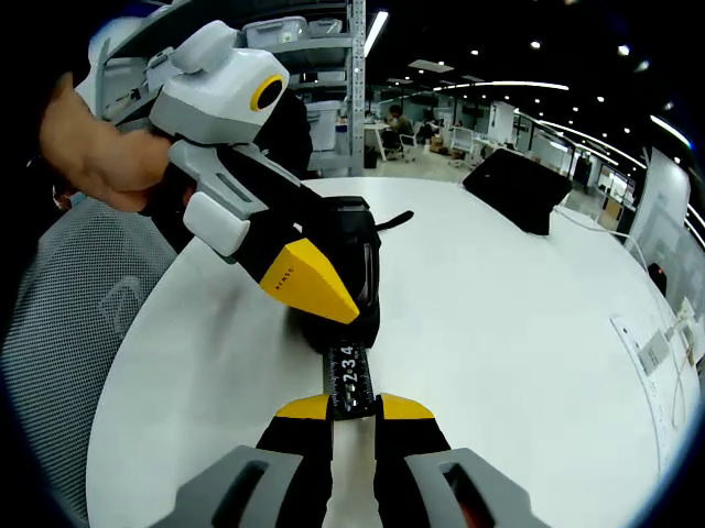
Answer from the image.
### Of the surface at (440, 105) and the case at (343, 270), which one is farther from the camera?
surface at (440, 105)

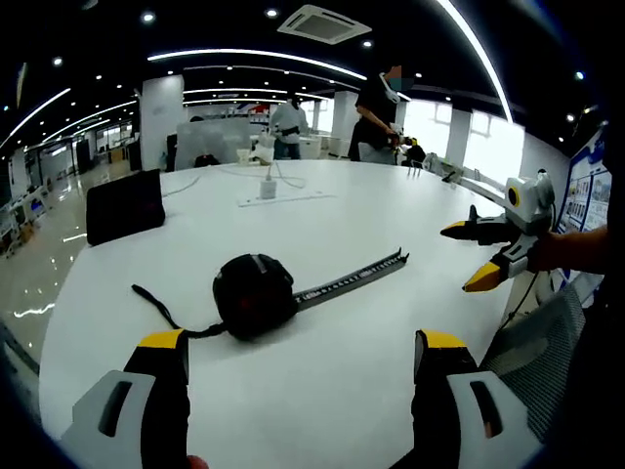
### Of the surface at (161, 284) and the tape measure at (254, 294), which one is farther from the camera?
surface at (161, 284)

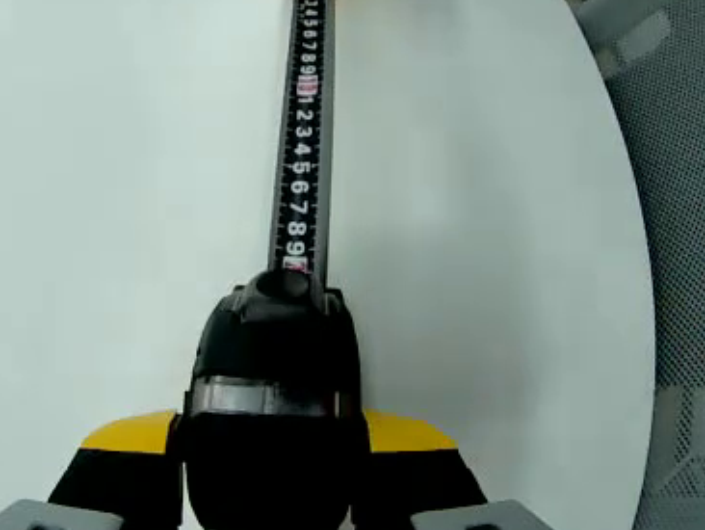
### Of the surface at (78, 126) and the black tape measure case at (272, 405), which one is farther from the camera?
surface at (78, 126)

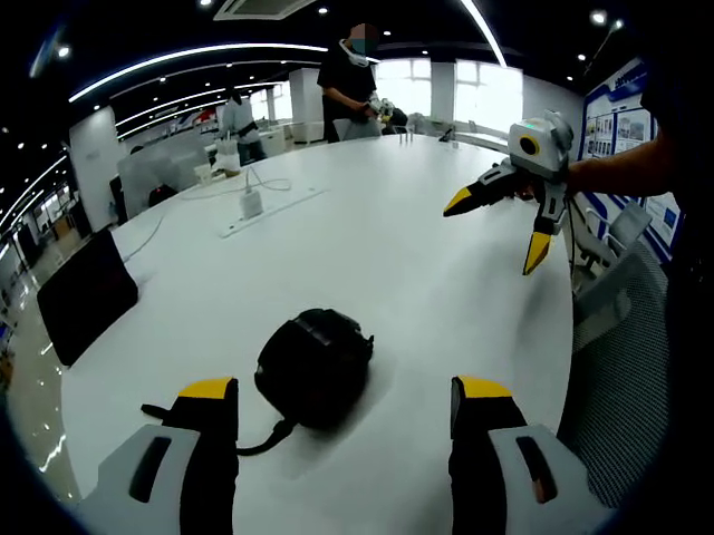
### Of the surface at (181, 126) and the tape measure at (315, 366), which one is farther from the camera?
surface at (181, 126)

